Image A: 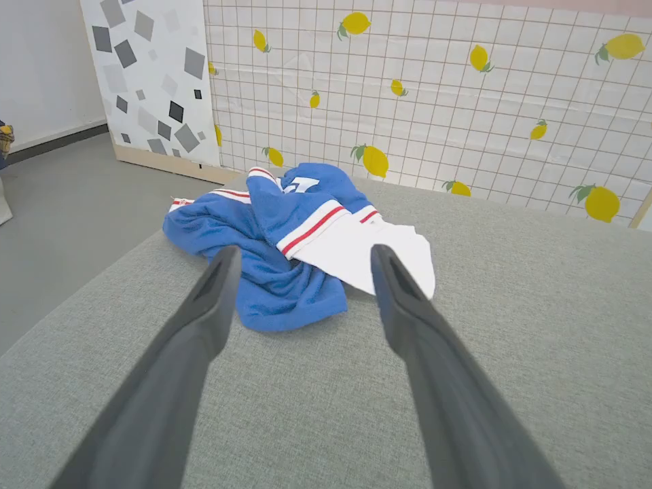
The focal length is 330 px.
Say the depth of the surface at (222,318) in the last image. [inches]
3.4 inches
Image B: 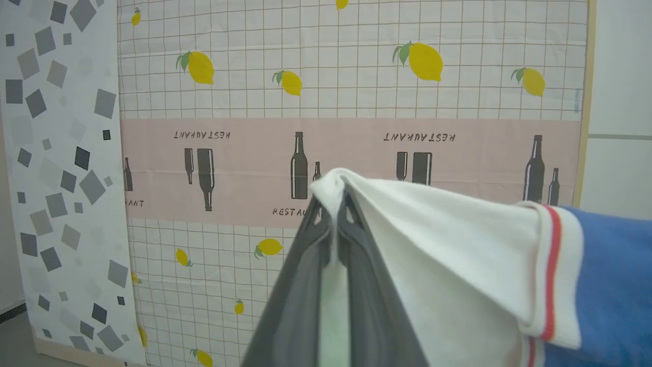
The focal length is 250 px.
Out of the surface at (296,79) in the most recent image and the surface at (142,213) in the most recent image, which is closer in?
The surface at (296,79) in the most recent image
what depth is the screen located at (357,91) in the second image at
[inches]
24.7 inches
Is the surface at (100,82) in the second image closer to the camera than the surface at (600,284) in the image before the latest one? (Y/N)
N
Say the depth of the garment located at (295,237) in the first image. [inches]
11.2 inches
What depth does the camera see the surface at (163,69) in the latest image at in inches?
26.9 inches
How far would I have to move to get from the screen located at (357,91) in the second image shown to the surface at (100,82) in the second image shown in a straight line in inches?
30.1 inches
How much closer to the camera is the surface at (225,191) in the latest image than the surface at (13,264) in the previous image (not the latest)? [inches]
5.1 inches
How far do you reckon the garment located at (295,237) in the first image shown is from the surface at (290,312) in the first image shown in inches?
2.6 inches
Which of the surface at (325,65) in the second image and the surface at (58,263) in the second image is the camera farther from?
The surface at (58,263) in the second image
